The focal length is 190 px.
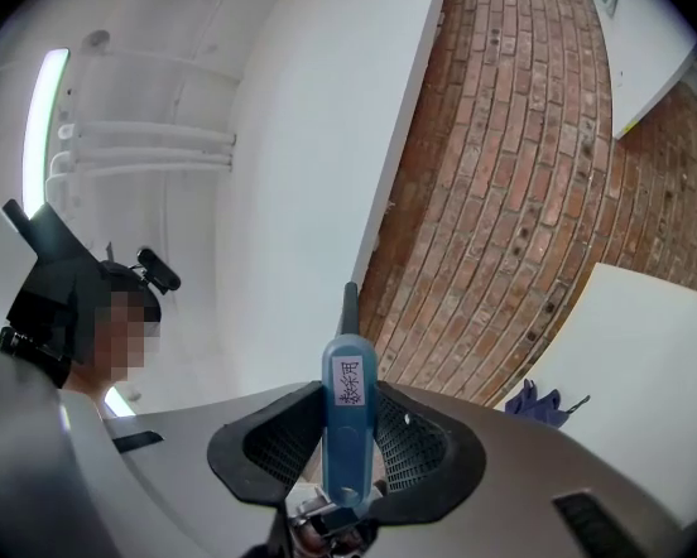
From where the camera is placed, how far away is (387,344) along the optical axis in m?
0.795

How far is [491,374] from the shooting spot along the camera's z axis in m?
0.533

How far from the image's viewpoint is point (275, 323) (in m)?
1.085

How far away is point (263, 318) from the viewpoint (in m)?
1.187

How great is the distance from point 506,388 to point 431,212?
68.2 centimetres

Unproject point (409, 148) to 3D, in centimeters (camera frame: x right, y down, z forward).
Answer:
(22.2, -47.9, 60.9)

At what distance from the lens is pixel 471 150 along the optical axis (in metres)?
0.489

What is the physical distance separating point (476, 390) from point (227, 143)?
2117 millimetres

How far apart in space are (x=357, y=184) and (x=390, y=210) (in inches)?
6.48

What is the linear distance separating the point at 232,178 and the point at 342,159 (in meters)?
1.096

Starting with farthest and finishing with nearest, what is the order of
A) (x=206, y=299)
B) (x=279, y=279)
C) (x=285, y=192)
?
(x=206, y=299) > (x=279, y=279) > (x=285, y=192)

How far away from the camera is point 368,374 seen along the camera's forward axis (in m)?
0.098

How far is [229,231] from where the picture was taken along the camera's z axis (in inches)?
53.92

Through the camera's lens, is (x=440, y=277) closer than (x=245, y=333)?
Yes

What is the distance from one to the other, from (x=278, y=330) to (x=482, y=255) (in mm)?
1079

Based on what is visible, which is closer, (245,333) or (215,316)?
(245,333)

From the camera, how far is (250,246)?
3.770ft

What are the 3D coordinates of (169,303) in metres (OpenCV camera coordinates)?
(-1.848, 0.227, 1.528)

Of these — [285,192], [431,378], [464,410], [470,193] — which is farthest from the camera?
[285,192]

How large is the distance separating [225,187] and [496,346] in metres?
1.986

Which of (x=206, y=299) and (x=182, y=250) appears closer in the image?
(x=182, y=250)

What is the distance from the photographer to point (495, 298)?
20.35 inches

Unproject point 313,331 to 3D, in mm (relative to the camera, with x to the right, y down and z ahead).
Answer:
(-165, 248, 872)
